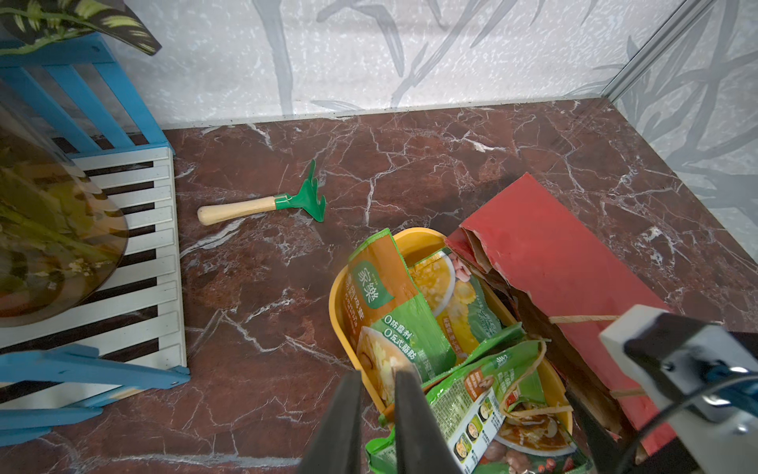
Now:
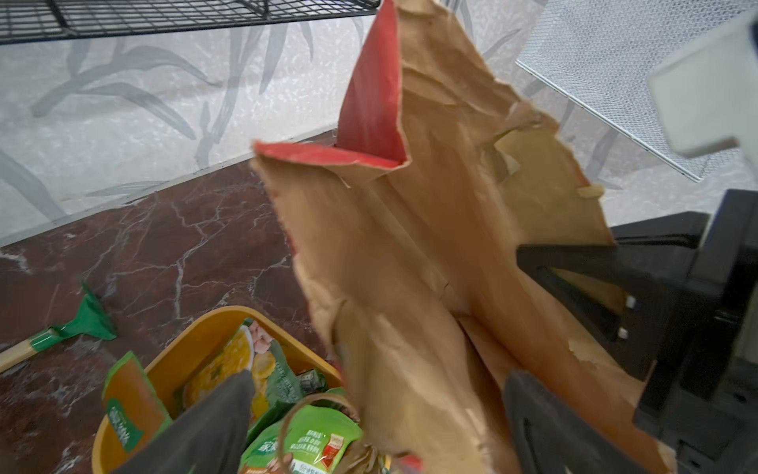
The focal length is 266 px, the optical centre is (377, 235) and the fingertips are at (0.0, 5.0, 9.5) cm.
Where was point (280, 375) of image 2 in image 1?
[480, 307]
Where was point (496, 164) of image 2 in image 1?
out of view
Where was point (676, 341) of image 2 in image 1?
out of view
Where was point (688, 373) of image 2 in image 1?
out of view
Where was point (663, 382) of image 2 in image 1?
out of view
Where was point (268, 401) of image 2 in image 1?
[470, 325]
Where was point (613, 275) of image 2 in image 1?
out of view
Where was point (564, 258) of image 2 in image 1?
out of view
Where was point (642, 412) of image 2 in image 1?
out of view
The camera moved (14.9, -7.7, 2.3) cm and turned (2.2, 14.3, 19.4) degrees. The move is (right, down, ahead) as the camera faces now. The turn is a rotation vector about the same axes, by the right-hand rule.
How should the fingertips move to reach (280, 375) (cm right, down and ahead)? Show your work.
Same point in image 1: (480, 307)
Lens distortion: small
With the camera's turn undone = (480, 307) rotated by (-2.2, -14.3, -19.4) degrees = (429, 287)
Shift in x = 429 - 280 = 149 px
Pixels from centre = 429 - 377 = 52 px
Depth = (focal length × move right - pixels from centre × move ahead) / shift = (266 × 14.9 - 52 × 2.3) / 149 = (3963.4 - 119.6) / 149 = 3843.8 / 149 = 25.8 cm
Right of the camera ≈ -9.4 cm
Down from the camera ≈ 12.7 cm
From the fingertips = (right, down, depth) - fingertips = (-9.4, 12.7, 25.8) - (0.0, 5.0, 9.5) = (-9.4, 7.7, 16.3) cm
Between the fingers? no
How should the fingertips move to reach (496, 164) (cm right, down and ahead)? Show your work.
Same point in image 1: out of view, so can't triangulate
Estimated depth ≈ 14.4 cm
Right of the camera ≈ 6.5 cm
Down from the camera ≈ -3.6 cm
From the fingertips = (right, down, depth) - fingertips = (6.5, -3.6, 14.4) - (0.0, 5.0, 9.5) = (6.5, -8.6, 4.9) cm
Between the fingers? no
